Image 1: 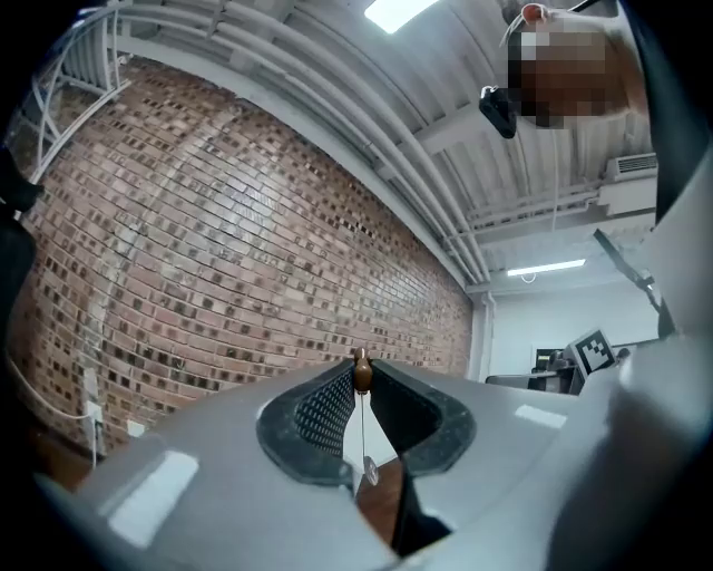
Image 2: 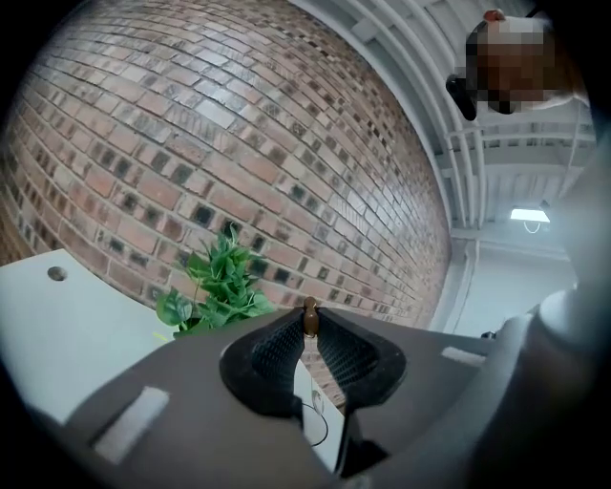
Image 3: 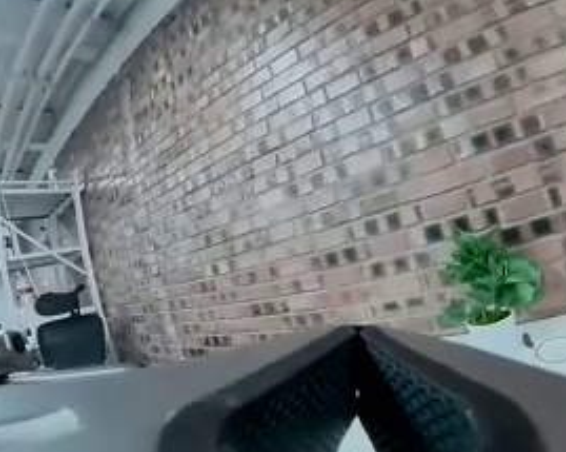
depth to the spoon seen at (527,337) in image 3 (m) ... 0.597
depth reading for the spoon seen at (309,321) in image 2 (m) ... 0.099
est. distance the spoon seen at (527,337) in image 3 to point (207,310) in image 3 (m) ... 1.208
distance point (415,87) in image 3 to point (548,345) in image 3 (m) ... 0.707
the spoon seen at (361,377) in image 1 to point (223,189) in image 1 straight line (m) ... 1.028
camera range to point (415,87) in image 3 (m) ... 0.728
